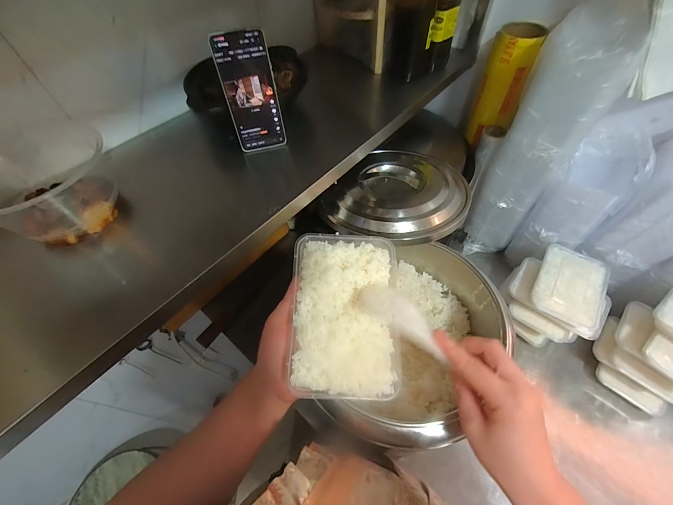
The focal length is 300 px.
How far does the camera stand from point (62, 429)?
754 millimetres

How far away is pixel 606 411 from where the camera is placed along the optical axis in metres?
0.59

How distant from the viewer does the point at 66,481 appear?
2.760ft

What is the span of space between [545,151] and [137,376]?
45.49 inches

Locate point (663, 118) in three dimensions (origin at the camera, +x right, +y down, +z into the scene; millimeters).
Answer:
(615, -253, 557)

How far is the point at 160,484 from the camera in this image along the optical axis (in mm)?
283

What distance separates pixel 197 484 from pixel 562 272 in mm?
690

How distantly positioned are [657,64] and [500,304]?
0.46m

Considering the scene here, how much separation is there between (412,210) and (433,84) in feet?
1.09

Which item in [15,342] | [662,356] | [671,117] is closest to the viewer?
[15,342]

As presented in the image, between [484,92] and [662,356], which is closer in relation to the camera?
[662,356]

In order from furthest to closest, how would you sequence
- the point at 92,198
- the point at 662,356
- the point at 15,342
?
the point at 662,356 > the point at 92,198 > the point at 15,342

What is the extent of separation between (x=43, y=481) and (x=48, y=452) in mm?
110

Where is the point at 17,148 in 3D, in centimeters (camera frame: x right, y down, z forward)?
(-44.6, -14.6, 41.4)

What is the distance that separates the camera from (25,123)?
0.41 m

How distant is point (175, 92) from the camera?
566 millimetres

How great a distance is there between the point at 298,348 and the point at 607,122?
2.493ft

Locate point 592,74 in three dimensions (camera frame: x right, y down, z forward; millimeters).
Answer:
(373, -259, 431)

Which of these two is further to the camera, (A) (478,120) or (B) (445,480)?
(A) (478,120)

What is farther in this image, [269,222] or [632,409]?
[632,409]

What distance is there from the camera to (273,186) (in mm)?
549

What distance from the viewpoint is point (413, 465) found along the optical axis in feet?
1.86

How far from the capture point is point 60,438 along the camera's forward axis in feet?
2.52
